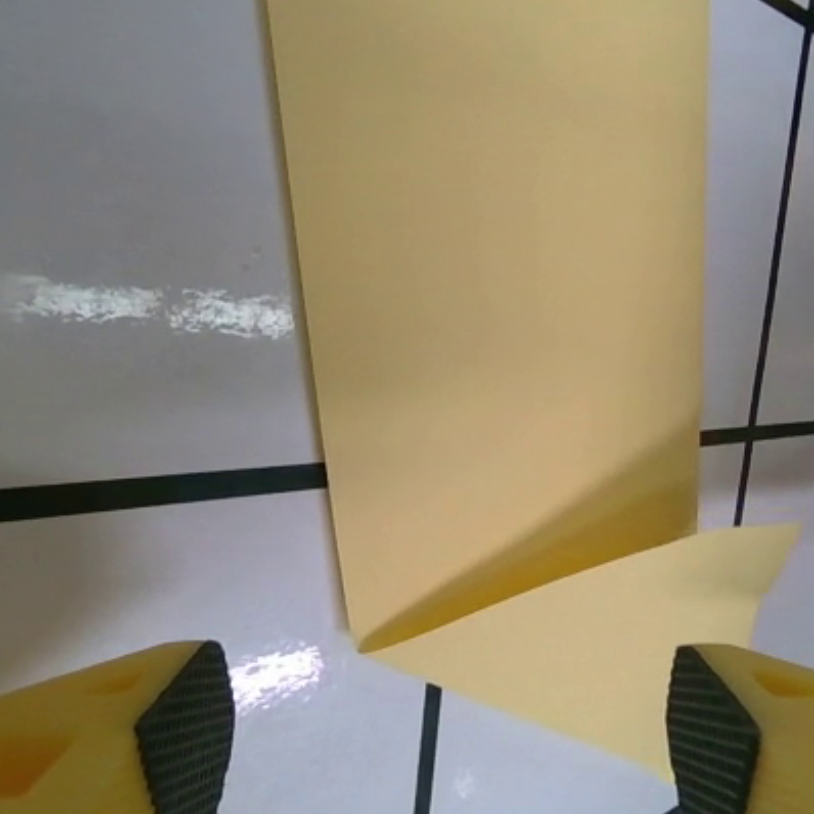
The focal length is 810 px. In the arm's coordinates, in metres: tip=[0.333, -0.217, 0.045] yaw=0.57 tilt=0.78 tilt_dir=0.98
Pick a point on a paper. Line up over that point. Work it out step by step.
Paper: at (493, 125)
Where the gripper would land: (288, 585)
Offset right in the picture ~ 0.039 m
Offset up in the picture ~ 0.069 m
Picture right, in the arm's axes = (cos(yaw), sin(yaw)) = (cos(0.57), sin(0.57)) = (0.842, 0.540)
Picture up, in the arm's axes = (-sin(yaw), cos(yaw)) = (-0.540, 0.842)
Move = offset right * picture right + offset up * picture up = 0.039 * (0.842, 0.540) + 0.069 * (-0.540, 0.842) = (-0.004, 0.079) m
Target = tip + move = (0.333, -0.217) + (-0.004, 0.079) = (0.329, -0.138) m
Distance to move = sqrt((-0.004)**2 + 0.079**2) = 0.079 m
Lined up to begin with (within 0.02 m)? 0.079 >= 0.02, so no
